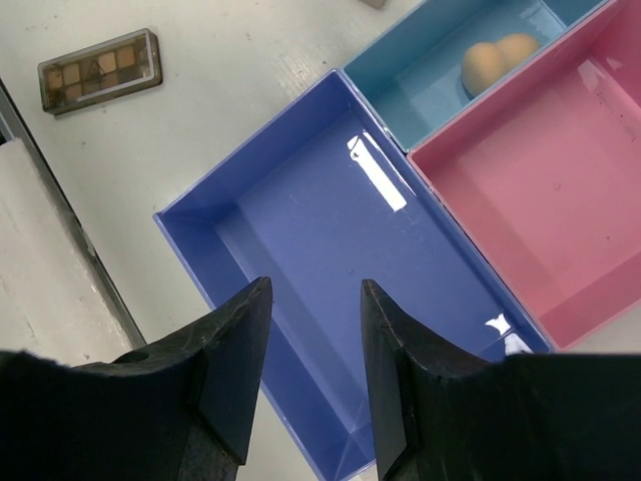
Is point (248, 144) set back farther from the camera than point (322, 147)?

No

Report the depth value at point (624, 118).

That's 28.2 centimetres.

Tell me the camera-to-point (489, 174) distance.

About 30.0 centimetres.

